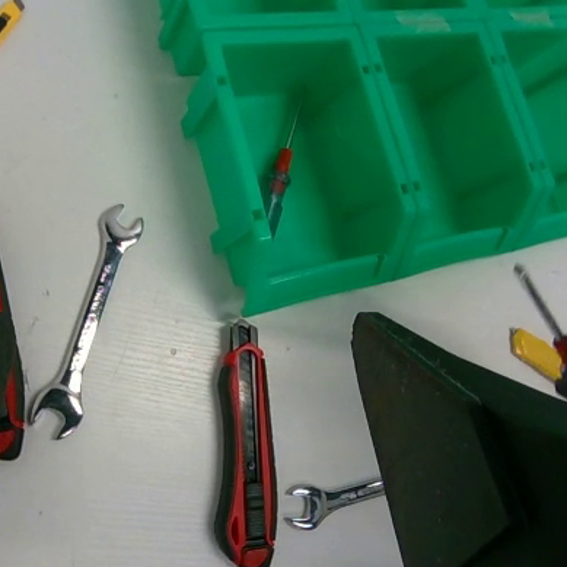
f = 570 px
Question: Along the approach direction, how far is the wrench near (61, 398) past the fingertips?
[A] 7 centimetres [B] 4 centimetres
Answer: A

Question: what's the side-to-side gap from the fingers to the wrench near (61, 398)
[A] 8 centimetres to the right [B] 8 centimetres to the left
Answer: B

